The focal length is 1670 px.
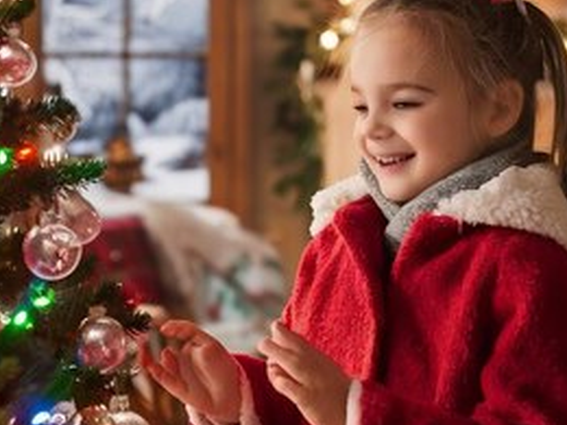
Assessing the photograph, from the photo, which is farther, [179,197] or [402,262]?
[179,197]

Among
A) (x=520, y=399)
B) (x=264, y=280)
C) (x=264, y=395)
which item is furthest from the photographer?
(x=264, y=280)

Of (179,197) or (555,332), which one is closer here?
(555,332)

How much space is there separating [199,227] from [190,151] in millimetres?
704

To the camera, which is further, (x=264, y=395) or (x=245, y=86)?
(x=245, y=86)

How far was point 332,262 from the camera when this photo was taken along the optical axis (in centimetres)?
157

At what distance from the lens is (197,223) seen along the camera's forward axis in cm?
447

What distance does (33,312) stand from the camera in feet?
4.43

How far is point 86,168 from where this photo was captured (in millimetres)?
1430

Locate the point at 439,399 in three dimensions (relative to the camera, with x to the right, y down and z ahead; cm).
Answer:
(13, 16, 140)

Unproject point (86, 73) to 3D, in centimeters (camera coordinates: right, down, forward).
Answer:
(-59, -42, 505)

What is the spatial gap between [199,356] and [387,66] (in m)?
0.31

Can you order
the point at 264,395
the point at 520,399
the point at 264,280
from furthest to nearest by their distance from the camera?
1. the point at 264,280
2. the point at 264,395
3. the point at 520,399

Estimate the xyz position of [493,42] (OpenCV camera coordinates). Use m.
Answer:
(0.19, -0.15, 1.48)

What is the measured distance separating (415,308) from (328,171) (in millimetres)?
3191

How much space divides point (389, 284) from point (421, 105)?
0.16 m

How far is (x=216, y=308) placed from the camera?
440cm

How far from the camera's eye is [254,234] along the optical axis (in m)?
4.85

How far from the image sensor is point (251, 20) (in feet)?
16.5

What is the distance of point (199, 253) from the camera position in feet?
14.5

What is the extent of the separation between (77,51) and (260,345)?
378cm

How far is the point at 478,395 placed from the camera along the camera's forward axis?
54.9 inches

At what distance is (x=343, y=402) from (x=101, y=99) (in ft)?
12.5
